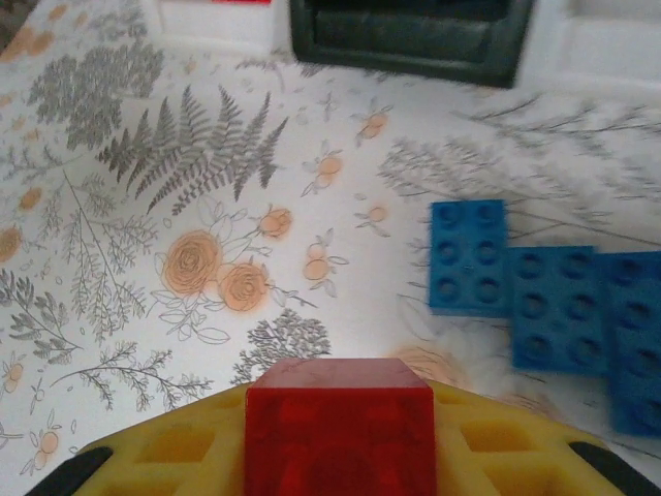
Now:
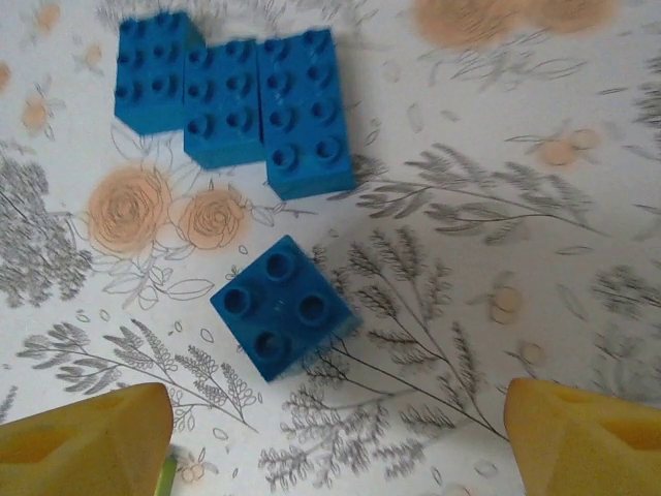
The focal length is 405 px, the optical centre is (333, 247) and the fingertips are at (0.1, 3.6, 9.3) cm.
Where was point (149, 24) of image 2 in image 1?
[465, 212]
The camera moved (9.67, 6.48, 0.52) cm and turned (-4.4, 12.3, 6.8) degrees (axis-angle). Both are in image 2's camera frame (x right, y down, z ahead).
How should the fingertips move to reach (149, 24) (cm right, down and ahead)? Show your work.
Same point in image 1: (465, 212)
Lens distortion: small
With the camera's turn undone = (465, 212) rotated by (4.4, -12.3, -6.8) degrees = (368, 173)
Shift in x = 368 − 149 = 219 px
Pixels from centre = 368 − 333 = 35 px
Depth = (focal length × move right − pixels from centre × move ahead) ÷ shift = (405 × 9.67 − 35 × 0.52) ÷ 219 = (3916.35 − 18.2) ÷ 219 = 3898.15 ÷ 219 = 17.8 cm
Right of the camera ≈ -8.2 cm
Down from the camera ≈ -10.0 cm
From the fingertips = (right, down, depth) − fingertips = (-8.2, -10.0, 17.8) − (0.1, 3.6, 9.3) = (-8.3, -13.6, 8.5) cm
Would closing now pinch that exact spot? no
